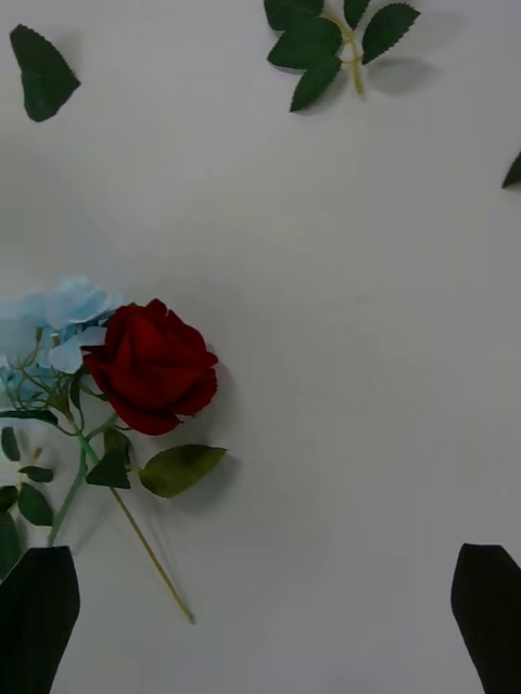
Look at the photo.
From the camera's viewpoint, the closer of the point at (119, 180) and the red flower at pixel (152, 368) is the red flower at pixel (152, 368).
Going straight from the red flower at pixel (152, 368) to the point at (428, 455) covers 0.173 m.
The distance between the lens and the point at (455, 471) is 0.234 m.
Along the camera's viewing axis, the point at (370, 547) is 0.252 m out.
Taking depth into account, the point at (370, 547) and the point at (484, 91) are 0.277 m apart.
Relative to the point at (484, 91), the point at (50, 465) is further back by 0.158 m.
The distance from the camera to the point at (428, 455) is 0.242 m.
